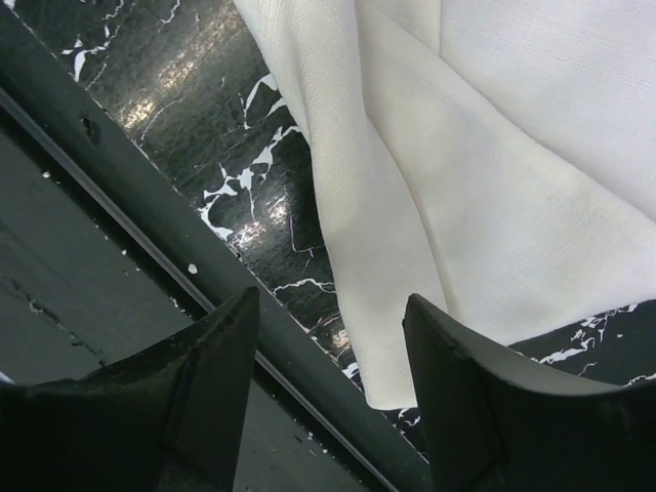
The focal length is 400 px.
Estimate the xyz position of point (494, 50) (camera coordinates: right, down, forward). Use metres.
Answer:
(0.063, -0.078, 0.155)

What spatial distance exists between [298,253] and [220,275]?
0.044 meters

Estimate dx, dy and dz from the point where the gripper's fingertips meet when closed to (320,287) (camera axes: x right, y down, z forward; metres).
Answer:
(-0.004, -0.001, 0.052)

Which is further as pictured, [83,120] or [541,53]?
[83,120]

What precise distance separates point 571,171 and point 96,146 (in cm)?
20.9

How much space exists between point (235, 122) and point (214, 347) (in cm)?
11.1

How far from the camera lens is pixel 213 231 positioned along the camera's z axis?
0.630 feet

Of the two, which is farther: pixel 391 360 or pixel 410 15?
pixel 391 360

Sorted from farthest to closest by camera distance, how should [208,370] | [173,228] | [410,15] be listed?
[173,228]
[410,15]
[208,370]

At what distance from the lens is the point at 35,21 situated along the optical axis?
16.2 centimetres

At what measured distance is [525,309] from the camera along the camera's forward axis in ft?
0.564

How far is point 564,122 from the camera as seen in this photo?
6.40 inches

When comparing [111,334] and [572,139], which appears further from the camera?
[111,334]

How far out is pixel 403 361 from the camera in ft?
0.585

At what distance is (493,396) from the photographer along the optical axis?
0.066m

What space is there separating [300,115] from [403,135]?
0.042 m

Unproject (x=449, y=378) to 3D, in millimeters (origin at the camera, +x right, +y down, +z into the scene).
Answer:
(26, 29, 90)

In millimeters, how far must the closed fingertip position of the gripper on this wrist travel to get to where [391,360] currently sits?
50

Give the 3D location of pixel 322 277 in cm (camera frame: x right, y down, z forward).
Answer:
(-0.5, 1.3, 19.9)

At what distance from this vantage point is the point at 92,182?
0.194m

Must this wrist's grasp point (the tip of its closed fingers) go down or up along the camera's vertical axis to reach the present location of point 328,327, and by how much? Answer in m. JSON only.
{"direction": "down", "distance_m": 0.021}

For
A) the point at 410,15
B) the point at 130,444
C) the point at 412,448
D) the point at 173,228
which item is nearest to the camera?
the point at 130,444

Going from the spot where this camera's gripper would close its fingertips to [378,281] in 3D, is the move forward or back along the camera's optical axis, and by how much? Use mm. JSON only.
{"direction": "forward", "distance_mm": 22}

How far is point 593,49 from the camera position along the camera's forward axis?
0.497 ft

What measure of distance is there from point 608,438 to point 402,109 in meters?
0.139

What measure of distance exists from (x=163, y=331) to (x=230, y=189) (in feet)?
0.293

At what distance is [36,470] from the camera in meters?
0.044
